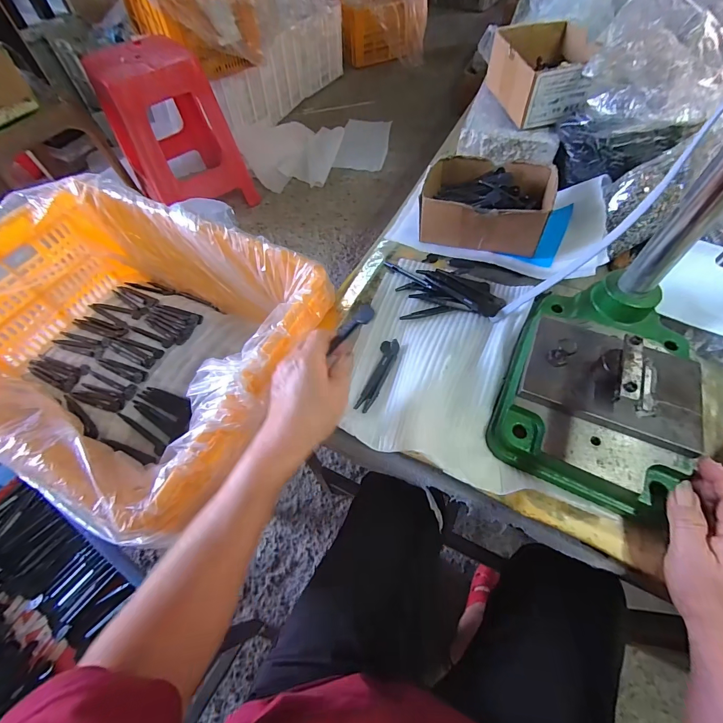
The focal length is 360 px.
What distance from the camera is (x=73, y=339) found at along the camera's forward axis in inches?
24.11

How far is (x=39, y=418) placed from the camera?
1.212 feet

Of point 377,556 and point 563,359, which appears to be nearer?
point 563,359

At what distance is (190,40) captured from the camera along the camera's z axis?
109.7cm

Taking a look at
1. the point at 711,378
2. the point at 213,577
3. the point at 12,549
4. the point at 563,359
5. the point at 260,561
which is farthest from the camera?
the point at 260,561

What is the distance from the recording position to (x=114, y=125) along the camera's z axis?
1.082 metres

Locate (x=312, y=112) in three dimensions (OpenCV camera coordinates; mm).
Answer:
(-237, -1187, 1718)

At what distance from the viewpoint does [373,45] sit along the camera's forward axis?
188.2cm

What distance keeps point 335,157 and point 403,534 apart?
4.957 feet

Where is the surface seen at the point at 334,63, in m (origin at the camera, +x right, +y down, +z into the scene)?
(-0.134, -1.494, 1.805)

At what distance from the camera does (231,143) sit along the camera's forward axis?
46.70 inches

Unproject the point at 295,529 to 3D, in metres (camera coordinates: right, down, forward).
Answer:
(-0.151, 0.385, 0.820)

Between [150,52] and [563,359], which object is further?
[150,52]

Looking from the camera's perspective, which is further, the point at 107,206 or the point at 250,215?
the point at 250,215

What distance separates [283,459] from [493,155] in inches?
21.04

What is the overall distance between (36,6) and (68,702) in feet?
6.826

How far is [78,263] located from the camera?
60.4cm

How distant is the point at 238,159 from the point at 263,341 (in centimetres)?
112.0

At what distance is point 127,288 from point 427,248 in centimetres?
55.9

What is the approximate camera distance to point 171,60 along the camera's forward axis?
3.295 ft

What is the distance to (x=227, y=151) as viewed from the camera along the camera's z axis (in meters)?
1.210

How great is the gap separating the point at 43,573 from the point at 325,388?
21.33 inches

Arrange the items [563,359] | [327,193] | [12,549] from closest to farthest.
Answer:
[563,359], [12,549], [327,193]
